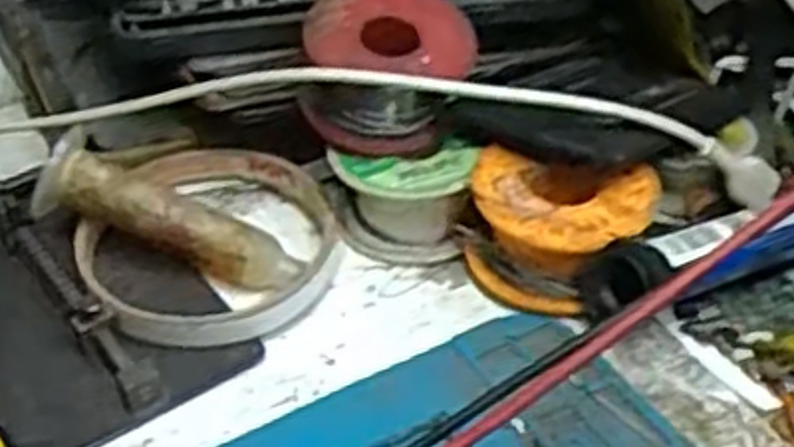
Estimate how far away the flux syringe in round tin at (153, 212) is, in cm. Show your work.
Edges: (45, 165), (284, 291)
Real span ≈ 8.5 cm
Span in pixels = √((284 - 45)² + (291 - 165)²) = 270 px
Focal length ≈ 1190 px
Depth = focal length × real span / span in pixels = 1190 × 8.5 / 270 = 37.5 cm
